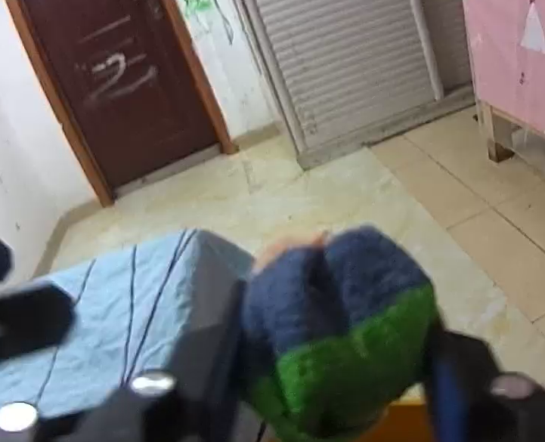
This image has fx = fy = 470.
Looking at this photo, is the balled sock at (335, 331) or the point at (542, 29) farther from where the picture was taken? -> The point at (542, 29)
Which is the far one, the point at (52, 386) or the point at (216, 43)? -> The point at (216, 43)
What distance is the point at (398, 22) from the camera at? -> ~1.90 m
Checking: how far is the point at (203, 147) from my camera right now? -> ~2.73 m
